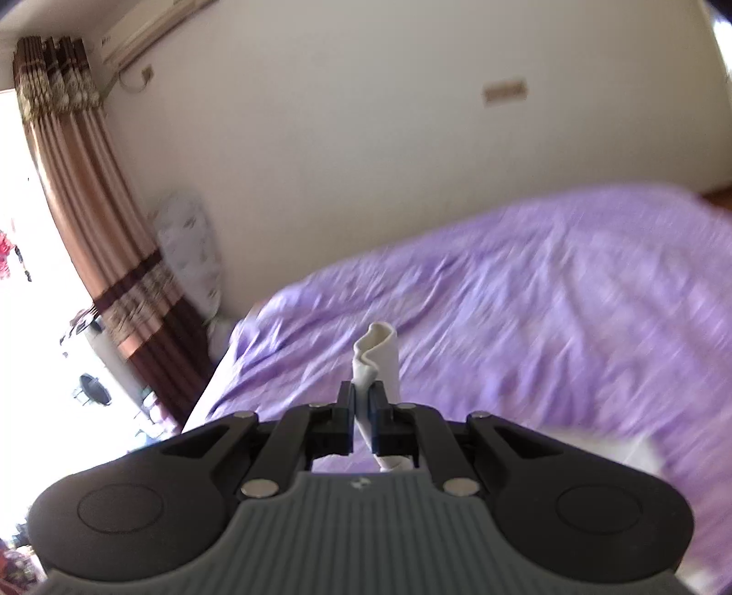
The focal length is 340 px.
What's the camera's distance to the point at (404, 121)? Use a full sentence.
Answer:
The point at (404, 121) appears at a camera distance of 5.0 feet.
What's the camera's distance to the point at (586, 245)? Use a full sentence.
Answer:
The point at (586, 245) appears at a camera distance of 2.2 feet.
What's the camera's distance to the point at (158, 127)? Use a full sentence.
Answer:
The point at (158, 127) appears at a camera distance of 5.2 feet.
What's the camera's distance to the point at (479, 286)? Use a full sentence.
Answer:
The point at (479, 286) appears at a camera distance of 2.5 feet.
What's the camera's distance to the point at (291, 99)? Use a full sentence.
Answer:
The point at (291, 99) appears at a camera distance of 5.0 feet.
What's the camera's distance to the point at (244, 292)? Use a full sentence.
Answer:
The point at (244, 292) appears at a camera distance of 6.7 feet.
Please tell me the depth of the point at (586, 86) as seen from the camera. Use a full sentence.
Answer:
Seen from the camera, the point at (586, 86) lies at a depth of 4.0 feet.
how far away is the point at (158, 127) from the point at (586, 86)
Use a full sentence.
Answer:
In the real scene, the point at (586, 86) and the point at (158, 127) are separated by 7.9 feet, point to point.
